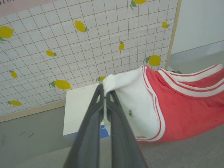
[request] What's the 3D distance the white box at column 78, row 109 to the spot at pixel column 184, row 38?
[reply] 94.9 centimeters
[request] Tell me: the white box at column 78, row 109 or the spot at pixel column 184, row 38, which is nearer the camera?
[reply] The white box at column 78, row 109
[request] Report the depth value at the spot at pixel column 133, row 23.
[reply] 54.4 centimeters
[request] is the spot at pixel column 62, row 90 closer than 41 centimeters to the camera
Yes or no?
[reply] No
[request] Depth difference? the spot at pixel column 181, row 47 vs. the spot at pixel column 34, row 10.
[reply] 58.0 centimeters
[request] Relative to the camera, is the spot at pixel column 30, row 131 farther off than the spot at pixel column 47, row 48? Yes or no?
[reply] Yes
